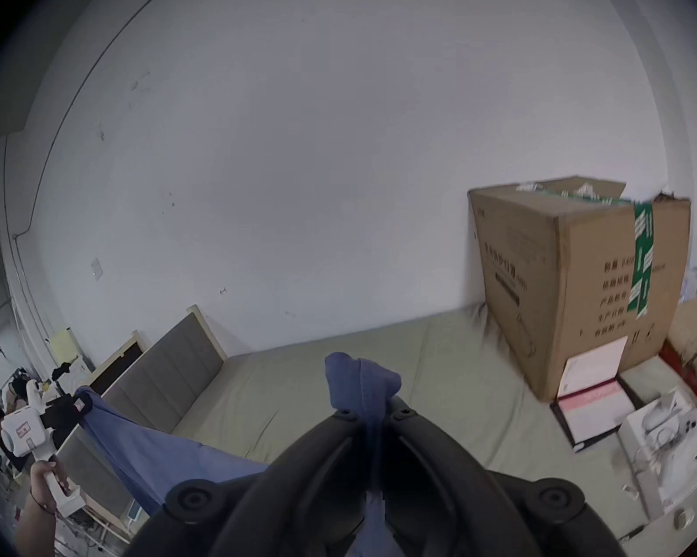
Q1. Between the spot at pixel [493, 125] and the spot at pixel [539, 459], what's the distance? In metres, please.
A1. 1.102 m

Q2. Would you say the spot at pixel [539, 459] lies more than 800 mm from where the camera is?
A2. No

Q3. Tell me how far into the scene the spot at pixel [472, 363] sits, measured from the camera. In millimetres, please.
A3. 720 mm

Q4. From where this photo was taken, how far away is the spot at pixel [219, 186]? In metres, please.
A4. 1.031 m

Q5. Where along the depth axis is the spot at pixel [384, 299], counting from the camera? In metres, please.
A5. 1.104 m

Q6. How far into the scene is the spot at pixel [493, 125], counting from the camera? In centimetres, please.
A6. 74.2 cm

